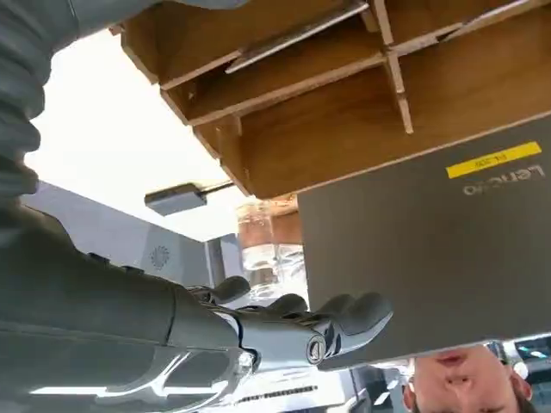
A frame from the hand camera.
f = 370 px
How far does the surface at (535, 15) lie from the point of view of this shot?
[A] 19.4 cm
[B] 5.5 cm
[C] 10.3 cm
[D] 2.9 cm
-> A
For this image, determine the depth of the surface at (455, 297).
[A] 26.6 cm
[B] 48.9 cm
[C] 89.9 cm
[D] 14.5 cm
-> A
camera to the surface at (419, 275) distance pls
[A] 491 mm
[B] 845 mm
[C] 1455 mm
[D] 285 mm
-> D
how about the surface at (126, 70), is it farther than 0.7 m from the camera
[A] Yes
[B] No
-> B
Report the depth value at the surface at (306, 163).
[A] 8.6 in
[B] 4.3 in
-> A
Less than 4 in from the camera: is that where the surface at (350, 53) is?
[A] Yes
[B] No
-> B
